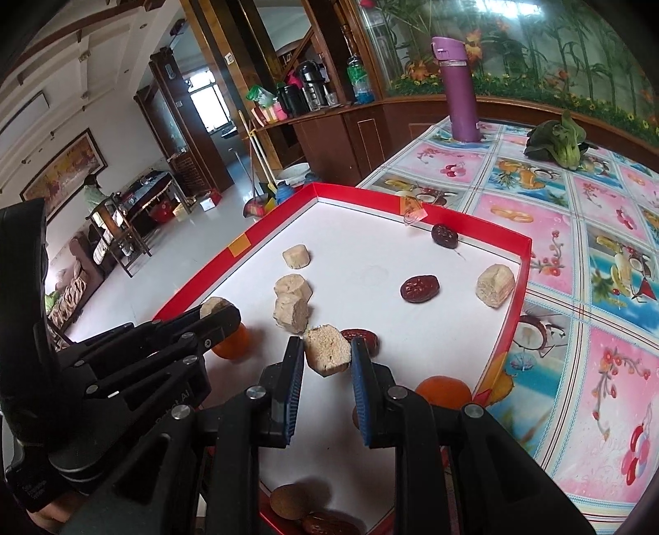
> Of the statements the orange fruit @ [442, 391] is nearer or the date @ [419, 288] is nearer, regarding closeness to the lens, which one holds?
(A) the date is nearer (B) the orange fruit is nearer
B
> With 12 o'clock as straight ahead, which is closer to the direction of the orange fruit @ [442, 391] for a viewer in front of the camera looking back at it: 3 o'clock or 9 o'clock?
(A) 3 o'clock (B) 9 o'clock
B
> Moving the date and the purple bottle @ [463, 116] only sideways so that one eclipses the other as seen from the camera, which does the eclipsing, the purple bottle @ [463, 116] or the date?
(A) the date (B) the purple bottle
A
